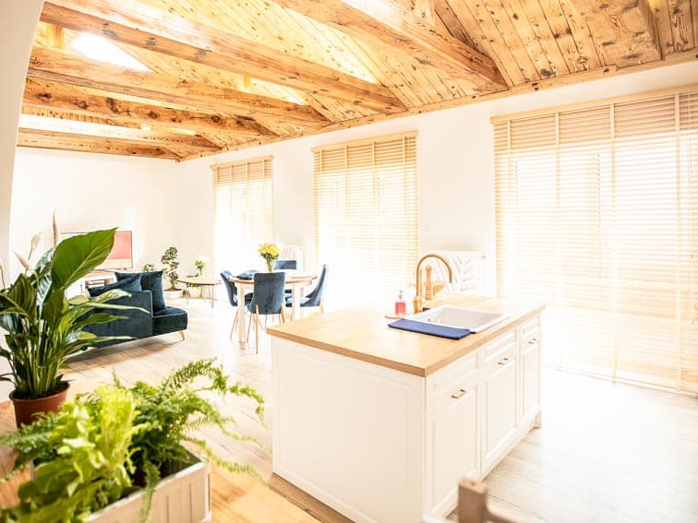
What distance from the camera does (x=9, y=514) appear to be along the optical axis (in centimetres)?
71

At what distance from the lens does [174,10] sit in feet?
15.1

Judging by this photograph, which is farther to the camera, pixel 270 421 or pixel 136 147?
pixel 136 147

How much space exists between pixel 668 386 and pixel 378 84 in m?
4.05

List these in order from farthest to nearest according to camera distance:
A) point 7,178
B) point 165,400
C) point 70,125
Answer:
point 70,125
point 7,178
point 165,400

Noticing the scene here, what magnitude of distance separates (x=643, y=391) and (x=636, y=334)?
0.47 meters

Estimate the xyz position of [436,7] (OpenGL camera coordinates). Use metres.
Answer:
(0.73, 2.13, -3.82)

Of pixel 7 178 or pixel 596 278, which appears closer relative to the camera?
pixel 7 178

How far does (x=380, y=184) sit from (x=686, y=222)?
308cm

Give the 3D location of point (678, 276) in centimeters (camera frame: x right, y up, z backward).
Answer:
(263, -12, -371)

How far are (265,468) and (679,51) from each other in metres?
4.30

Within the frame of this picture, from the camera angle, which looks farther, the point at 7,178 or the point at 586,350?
the point at 586,350

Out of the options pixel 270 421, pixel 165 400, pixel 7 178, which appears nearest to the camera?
pixel 165 400

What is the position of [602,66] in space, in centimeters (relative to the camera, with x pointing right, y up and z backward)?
(216, 167, -394)

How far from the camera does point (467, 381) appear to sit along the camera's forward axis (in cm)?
211

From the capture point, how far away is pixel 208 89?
4852mm

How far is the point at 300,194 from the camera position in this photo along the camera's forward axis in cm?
659

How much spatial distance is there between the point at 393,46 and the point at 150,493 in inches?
131

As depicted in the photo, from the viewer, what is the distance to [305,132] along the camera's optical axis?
6457 millimetres

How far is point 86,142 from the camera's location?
763 centimetres

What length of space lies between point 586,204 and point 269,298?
323 cm

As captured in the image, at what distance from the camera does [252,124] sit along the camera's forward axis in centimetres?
682

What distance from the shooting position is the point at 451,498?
6.71 feet
